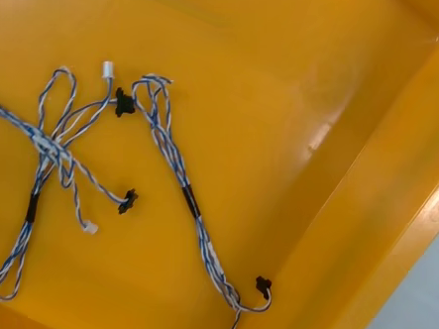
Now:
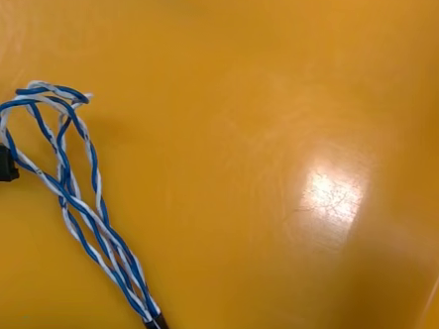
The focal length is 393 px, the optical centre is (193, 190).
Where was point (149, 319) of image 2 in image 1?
[184, 186]
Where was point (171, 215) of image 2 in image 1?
[201, 139]
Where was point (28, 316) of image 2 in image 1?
[130, 176]
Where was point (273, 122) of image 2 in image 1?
[258, 100]
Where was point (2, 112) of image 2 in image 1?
[135, 85]
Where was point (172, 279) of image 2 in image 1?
[197, 170]
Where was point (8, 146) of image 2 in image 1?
[133, 98]
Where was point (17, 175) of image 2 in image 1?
[134, 111]
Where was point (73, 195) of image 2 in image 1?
[157, 123]
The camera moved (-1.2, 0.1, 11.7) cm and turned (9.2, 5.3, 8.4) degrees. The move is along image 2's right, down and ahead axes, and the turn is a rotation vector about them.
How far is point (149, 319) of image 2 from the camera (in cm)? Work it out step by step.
Same point in image 1: (184, 186)
Lens distortion: small
Corrected for the turn = (184, 186) rotated by (-9.2, -5.3, -8.4) degrees = (151, 254)
Parallax in y = 254 - 319 = -65 px
Pixels from centre = 254 - 190 = 64 px
Depth = (focal length * move down - pixels from centre * move ahead) / parallax = (393 * 0.1 - 64 * 11.7) / (-65) = (39.3 - 748.8) / (-65) = -709.5 / (-65) = 10.9 cm
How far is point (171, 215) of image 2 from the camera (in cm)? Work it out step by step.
Same point in image 1: (201, 139)
Lens distortion: small
Corrected for the turn = (201, 139) rotated by (-9.2, -5.3, -8.4) degrees = (162, 204)
Parallax in y = 204 - 215 = -11 px
Pixels from centre = 204 - 190 = 14 px
Depth = (focal length * move down - pixels from centre * move ahead) / parallax = (393 * 0.1 - 14 * 11.7) / (-11) = (39.3 - 163.8) / (-11) = -124.5 / (-11) = 11.3 cm
